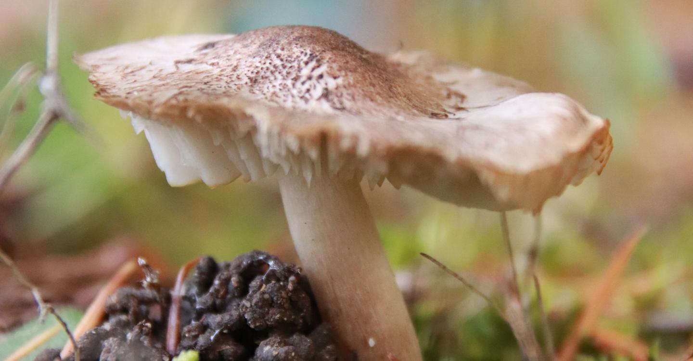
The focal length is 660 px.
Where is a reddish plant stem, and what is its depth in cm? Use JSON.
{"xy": [176, 308], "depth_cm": 7.5}
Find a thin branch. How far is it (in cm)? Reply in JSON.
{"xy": [465, 283], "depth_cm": 7.7}
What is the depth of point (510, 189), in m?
0.054
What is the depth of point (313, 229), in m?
0.074
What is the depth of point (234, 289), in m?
0.072
